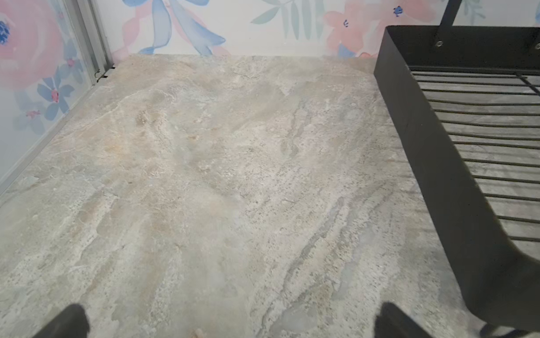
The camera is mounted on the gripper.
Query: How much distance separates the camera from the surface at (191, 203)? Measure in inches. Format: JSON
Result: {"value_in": 9.5}
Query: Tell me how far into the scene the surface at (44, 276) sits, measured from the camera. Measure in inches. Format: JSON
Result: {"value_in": 7.5}
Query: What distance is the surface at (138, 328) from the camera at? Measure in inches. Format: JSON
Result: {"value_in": 6.9}
